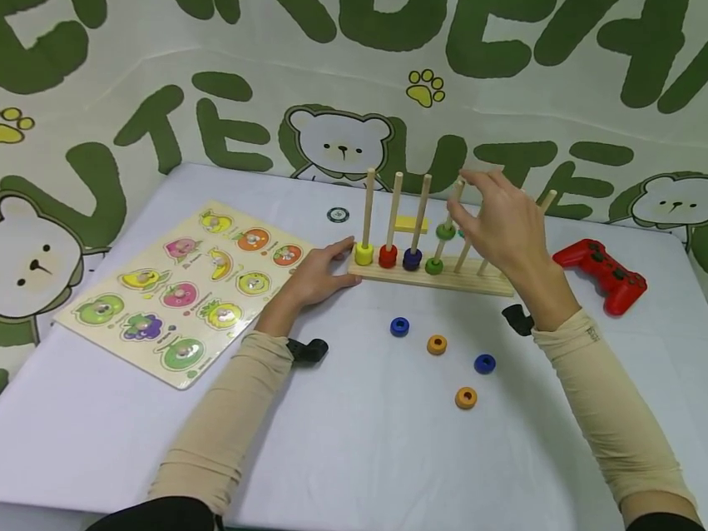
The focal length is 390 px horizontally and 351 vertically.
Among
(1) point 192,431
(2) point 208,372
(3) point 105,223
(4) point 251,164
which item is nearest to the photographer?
(1) point 192,431

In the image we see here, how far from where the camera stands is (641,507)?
0.279 m

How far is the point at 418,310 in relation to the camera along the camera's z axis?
59.0cm

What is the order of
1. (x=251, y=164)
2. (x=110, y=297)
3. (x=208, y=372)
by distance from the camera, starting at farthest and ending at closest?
1. (x=251, y=164)
2. (x=110, y=297)
3. (x=208, y=372)

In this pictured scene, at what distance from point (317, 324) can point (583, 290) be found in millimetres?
451

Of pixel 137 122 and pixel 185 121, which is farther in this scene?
pixel 185 121

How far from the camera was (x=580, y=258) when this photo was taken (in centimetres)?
60.6

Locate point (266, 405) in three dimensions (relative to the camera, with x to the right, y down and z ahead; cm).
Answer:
(-9.7, 17.5, 44.8)

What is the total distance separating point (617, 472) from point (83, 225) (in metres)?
0.760

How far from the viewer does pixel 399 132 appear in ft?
2.113

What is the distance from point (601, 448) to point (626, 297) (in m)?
0.340

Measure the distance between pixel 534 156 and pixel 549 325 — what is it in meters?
0.384

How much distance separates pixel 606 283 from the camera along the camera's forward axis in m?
0.580

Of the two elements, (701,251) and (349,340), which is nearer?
(349,340)

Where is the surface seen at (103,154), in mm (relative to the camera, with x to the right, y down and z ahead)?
(-358, -178, 630)

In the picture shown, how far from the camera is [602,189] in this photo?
0.649 metres

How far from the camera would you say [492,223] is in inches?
15.23

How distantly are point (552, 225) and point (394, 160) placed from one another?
0.339 metres

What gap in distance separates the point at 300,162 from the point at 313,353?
0.411 m

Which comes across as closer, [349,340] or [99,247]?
[349,340]

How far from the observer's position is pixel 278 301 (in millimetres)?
514

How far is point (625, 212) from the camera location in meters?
0.679

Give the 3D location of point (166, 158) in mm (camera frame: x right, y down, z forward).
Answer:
(-324, -209, 746)
